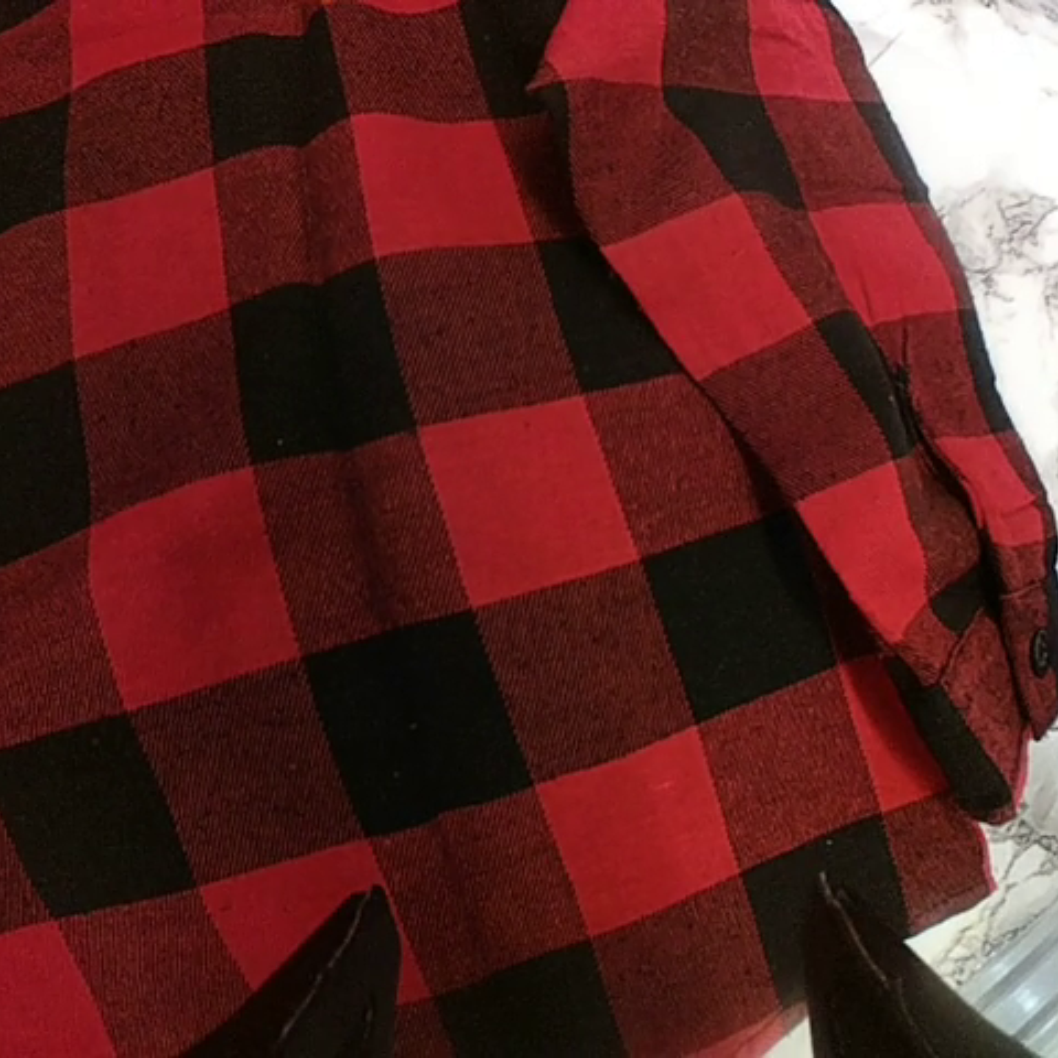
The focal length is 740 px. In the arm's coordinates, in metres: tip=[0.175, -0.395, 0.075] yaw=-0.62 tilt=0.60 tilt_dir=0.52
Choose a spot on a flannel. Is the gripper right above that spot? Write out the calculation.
Flannel: pixel (455, 474)
Going straight down, the gripper lands at: (526, 824)
Gap right in the picture: about -0.013 m
Gap up in the picture: about 0.074 m
Picture right, in the arm's axes = (cos(yaw), sin(yaw)) = (cos(-0.62), sin(-0.62)) = (0.814, -0.581)
Picture up, in the arm's axes = (-sin(yaw), cos(yaw)) = (0.581, 0.814)
Move = gap right * picture right + gap up * picture up = -0.013 * (0.814, -0.581) + 0.074 * (0.581, 0.814) = (0.032, 0.068) m
Target = tip + move = (0.175, -0.395) + (0.032, 0.068) = (0.207, -0.327) m
Distance to move = sqrt(0.032^2 + 0.068^2) = 0.075 m
Lined up (within 0.02 m)? 0.075 >= 0.02, so no
